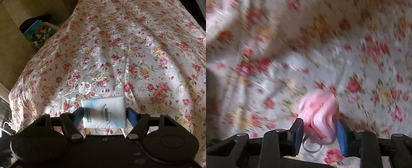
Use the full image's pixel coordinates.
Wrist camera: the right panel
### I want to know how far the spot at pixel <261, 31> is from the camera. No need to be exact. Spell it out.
Ten inches

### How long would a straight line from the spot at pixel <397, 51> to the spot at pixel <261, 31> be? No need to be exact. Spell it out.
Nine inches

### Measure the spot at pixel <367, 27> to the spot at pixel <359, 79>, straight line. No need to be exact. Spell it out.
Five inches

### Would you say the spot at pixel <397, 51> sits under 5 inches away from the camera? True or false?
False

